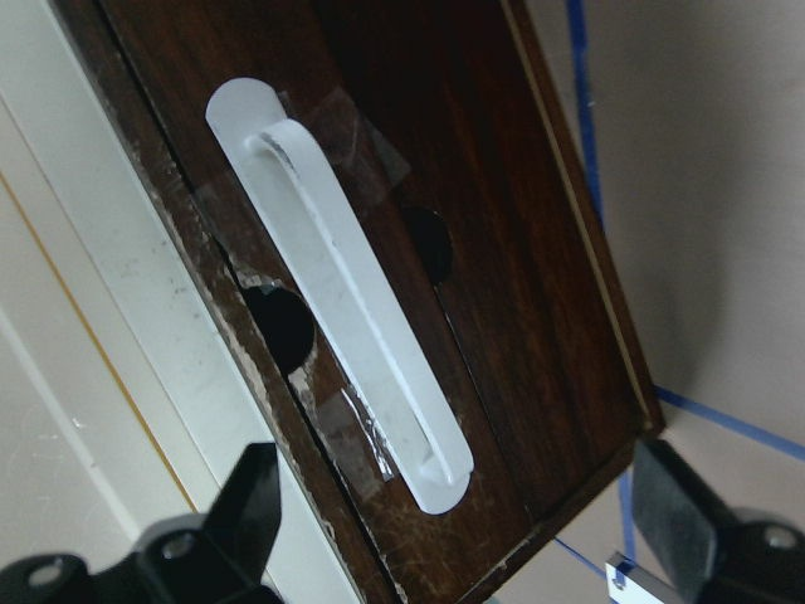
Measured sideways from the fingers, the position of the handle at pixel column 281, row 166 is 6 centimeters left.
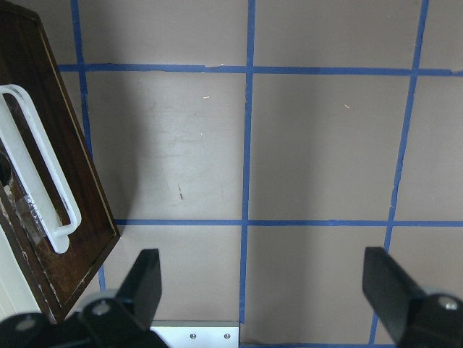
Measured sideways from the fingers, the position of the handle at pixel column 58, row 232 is 21 centimeters left.
